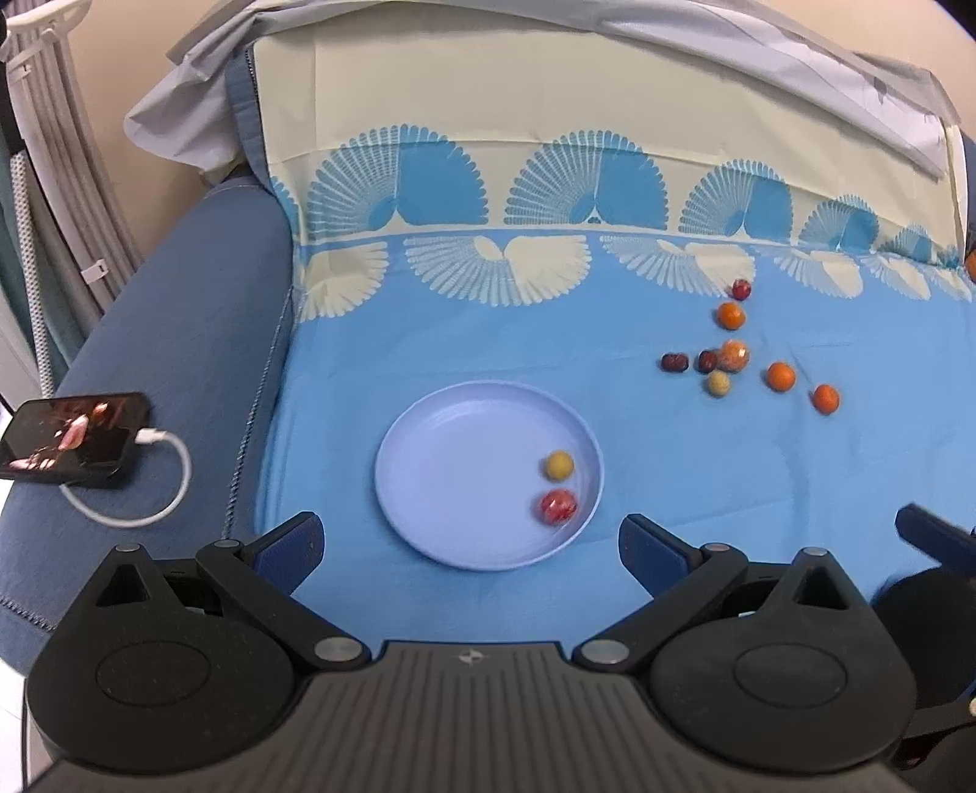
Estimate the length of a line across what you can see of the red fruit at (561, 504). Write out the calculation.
Physical span ≈ 3.1 cm
Edges: (539, 511), (576, 501)
Span in the image = √((576 - 539)² + (511 - 501)²) = 38 px
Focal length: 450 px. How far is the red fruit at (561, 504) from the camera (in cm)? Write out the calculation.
Depth = focal length · physical span / span in the image = 450 · 3.1 / 38 = 36.7 cm
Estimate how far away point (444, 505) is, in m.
0.385
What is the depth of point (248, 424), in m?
0.405
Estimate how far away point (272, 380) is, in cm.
47.2
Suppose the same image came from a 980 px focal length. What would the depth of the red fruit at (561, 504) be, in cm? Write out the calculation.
Depth = focal length · physical span / span in the image = 980 · 3.1 / 38 = 79.9 cm
